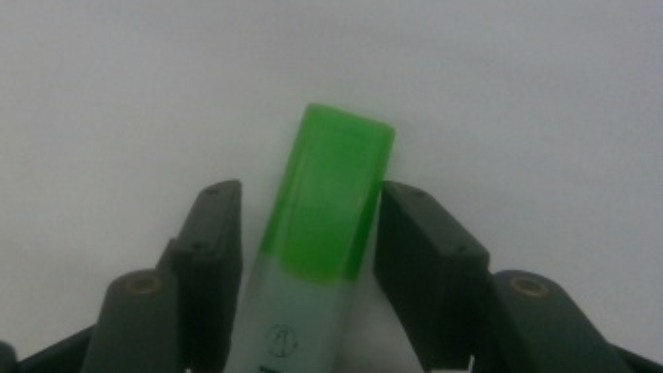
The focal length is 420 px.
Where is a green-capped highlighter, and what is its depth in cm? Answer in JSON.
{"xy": [294, 307], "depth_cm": 9.3}
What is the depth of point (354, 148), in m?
0.10
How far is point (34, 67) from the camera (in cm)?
12.0
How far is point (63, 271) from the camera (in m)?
0.11
